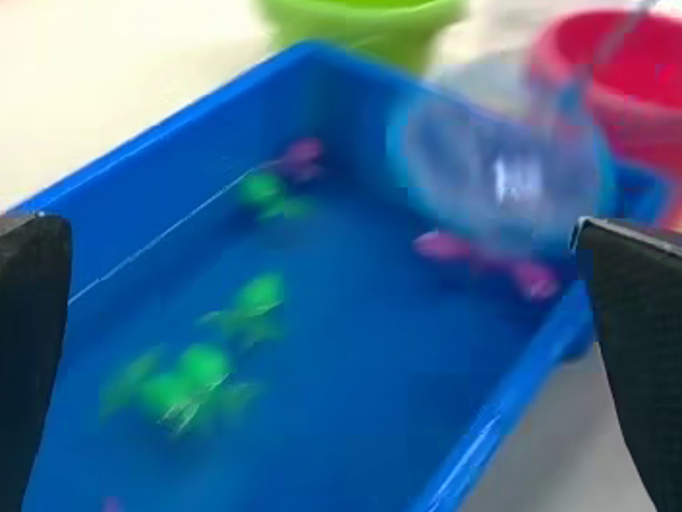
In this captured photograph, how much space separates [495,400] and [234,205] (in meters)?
0.18

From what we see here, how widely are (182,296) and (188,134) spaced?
0.234ft

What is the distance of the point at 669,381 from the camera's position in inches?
3.16

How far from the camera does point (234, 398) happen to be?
28.5 cm

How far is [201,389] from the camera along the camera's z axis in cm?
28.5

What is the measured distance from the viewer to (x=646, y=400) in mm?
86

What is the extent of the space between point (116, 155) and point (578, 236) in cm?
24.4

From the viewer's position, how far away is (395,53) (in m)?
0.42

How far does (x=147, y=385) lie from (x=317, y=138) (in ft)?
0.57

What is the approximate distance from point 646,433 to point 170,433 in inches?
8.32

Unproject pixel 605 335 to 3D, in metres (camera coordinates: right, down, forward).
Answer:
(0.032, 0.010, 0.096)

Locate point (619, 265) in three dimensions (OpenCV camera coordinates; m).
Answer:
(0.033, 0.001, 0.092)

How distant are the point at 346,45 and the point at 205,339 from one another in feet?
0.62

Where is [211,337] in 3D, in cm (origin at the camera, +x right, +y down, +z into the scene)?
(-5.3, 3.3, 30.9)

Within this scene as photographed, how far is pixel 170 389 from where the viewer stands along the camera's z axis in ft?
0.93

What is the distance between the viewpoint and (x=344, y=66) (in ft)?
1.24

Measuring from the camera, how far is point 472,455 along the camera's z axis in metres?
0.22

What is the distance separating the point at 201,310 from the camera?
32.1cm
